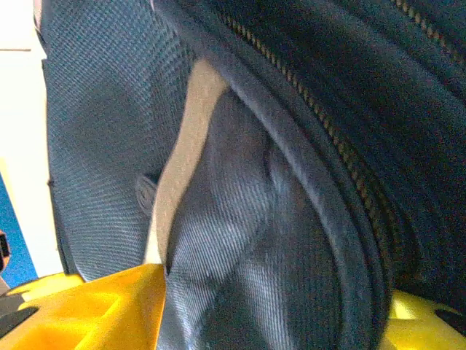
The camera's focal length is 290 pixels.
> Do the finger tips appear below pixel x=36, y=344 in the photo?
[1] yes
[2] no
2
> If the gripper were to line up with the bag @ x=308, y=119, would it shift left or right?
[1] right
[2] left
1
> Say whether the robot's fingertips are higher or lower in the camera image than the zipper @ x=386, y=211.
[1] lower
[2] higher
1
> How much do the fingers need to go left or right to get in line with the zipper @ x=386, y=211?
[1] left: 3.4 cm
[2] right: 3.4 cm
2
